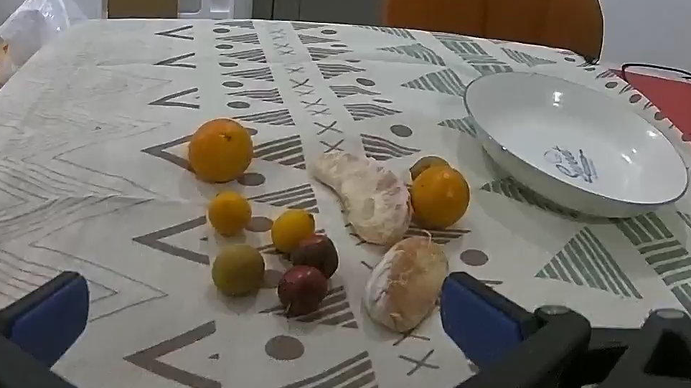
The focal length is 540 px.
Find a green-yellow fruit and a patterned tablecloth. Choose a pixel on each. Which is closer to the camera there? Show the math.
Green-yellow fruit: at (238, 270), depth: about 26.9 cm
Patterned tablecloth: at (100, 116), depth: about 42.3 cm
Comparison: 26.9 < 42.3
Answer: green-yellow fruit
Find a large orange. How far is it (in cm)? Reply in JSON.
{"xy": [220, 150], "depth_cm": 34.5}
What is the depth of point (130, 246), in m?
0.298
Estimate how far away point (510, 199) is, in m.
0.359
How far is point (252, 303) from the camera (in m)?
0.269
